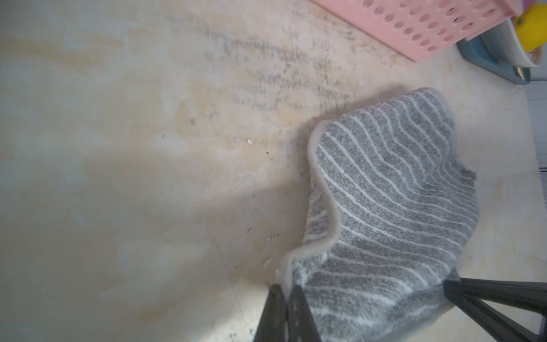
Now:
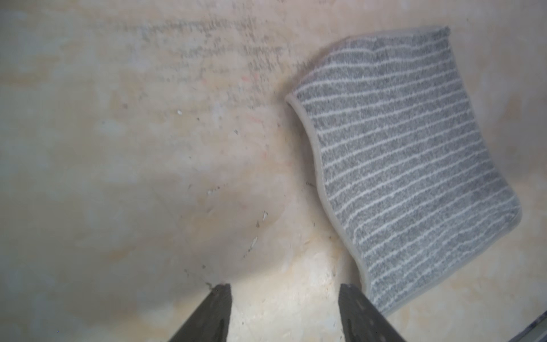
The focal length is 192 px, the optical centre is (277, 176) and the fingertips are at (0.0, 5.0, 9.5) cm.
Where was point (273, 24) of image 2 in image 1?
[344, 71]
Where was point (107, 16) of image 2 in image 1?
[189, 12]
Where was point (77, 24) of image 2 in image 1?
[154, 11]
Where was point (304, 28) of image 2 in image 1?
[368, 82]
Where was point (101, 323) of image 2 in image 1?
out of view
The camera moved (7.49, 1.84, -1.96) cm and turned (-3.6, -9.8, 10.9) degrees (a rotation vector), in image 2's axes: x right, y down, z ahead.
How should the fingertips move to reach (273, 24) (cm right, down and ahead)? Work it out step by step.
Same point in image 1: (344, 71)
Lens distortion: small
With the camera's turn undone = (344, 71) rotated by (3.6, 9.8, -10.9) degrees = (362, 31)
Parallax in x = 362 − 273 = 89 px
Pixels from centre = 362 − 277 = 85 px
Depth = (focal length × move right − pixels from centre × move ahead) / parallax = (192 × 7.49 − 85 × (-1.96)) / 89 = (1438.08 − (-166.6)) / 89 = 1604.68 / 89 = 18.0 cm
Right of the camera ≈ -0.4 cm
Down from the camera ≈ -13.4 cm
From the fingertips = (right, down, depth) − fingertips = (-0.4, -13.4, 18.0) − (0.0, 5.0, 9.5) = (-0.4, -18.4, 8.5) cm
Would closing now pinch that exact spot? no
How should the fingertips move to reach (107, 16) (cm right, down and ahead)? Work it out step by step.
Same point in image 1: (189, 12)
Lens distortion: small
With the camera's turn undone = (189, 12) rotated by (3.6, 9.8, -10.9) degrees = (194, 20)
Parallax in x = 194 − 107 = 87 px
Pixels from centre = 194 − 277 = -83 px
Depth = (focal length × move right − pixels from centre × move ahead) / parallax = (192 × 7.49 − (-83) × (-1.96)) / 87 = (1438.08 − 162.68) / 87 = 1275.4 / 87 = 14.7 cm
Right of the camera ≈ -13.0 cm
Down from the camera ≈ -11.6 cm
From the fingertips = (right, down, depth) − fingertips = (-13.0, -11.6, 14.7) − (0.0, 5.0, 9.5) = (-13.0, -16.6, 5.2) cm
Would closing now pinch that exact spot? no
